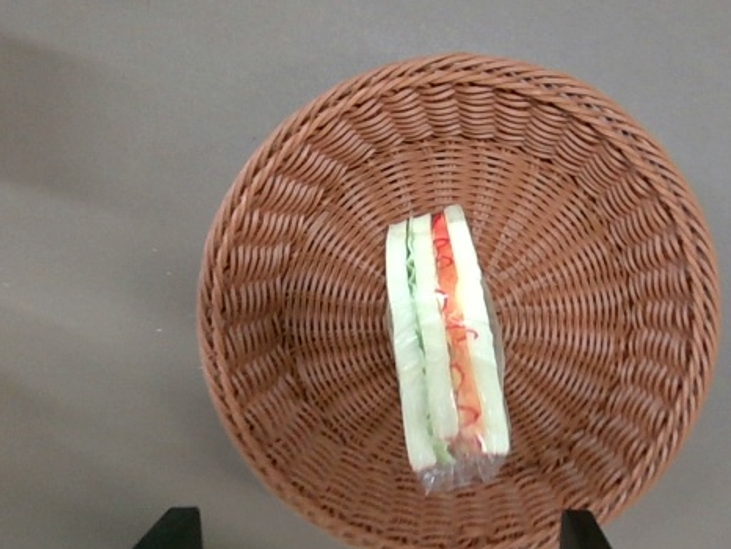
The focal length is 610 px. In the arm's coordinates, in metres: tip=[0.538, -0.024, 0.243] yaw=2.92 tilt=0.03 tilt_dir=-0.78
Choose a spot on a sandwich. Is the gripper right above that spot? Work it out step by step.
Sandwich: at (446, 350)
Spot straight below the gripper: (410, 392)
Offset right in the picture ≈ 0.017 m
Offset up in the picture ≈ 0.018 m
Picture right, in the arm's axes = (cos(yaw), sin(yaw)) = (cos(2.92), sin(2.92)) = (-0.976, 0.220)
Picture up, in the arm's axes = (-sin(yaw), cos(yaw)) = (-0.220, -0.976)
Move = offset right × picture right + offset up × picture up = 0.017 × (-0.976, 0.220) + 0.018 × (-0.220, -0.976) = (-0.021, -0.014) m
Target = tip + move = (0.538, -0.024) + (-0.021, -0.014) = (0.517, -0.038) m
Length of the move = √((-0.021)² + (-0.014)²) = 0.025 m
Lined up (within 0.02 m)? 0.025 ≥ 0.02, so no
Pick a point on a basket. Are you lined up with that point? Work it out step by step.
Basket: at (615, 253)
Spot straight below the gripper: (410, 392)
Offset right in the picture ≈ 0.122 m
Offset up in the picture ≈ 0.061 m
Picture right, in the arm's axes = (cos(yaw), sin(yaw)) = (cos(2.92), sin(2.92)) = (-0.976, 0.220)
Picture up, in the arm's axes = (-sin(yaw), cos(yaw)) = (-0.220, -0.976)
Move = offset right × picture right + offset up × picture up = 0.122 × (-0.976, 0.220) + 0.061 × (-0.220, -0.976) = (-0.132, -0.033) m
Target = tip + move = (0.538, -0.024) + (-0.132, -0.033) = (0.406, -0.057) m
Length of the move = √((-0.132)² + (-0.033)²) = 0.136 m
Lined up (within 0.02 m)? 0.136 ≥ 0.02, so no
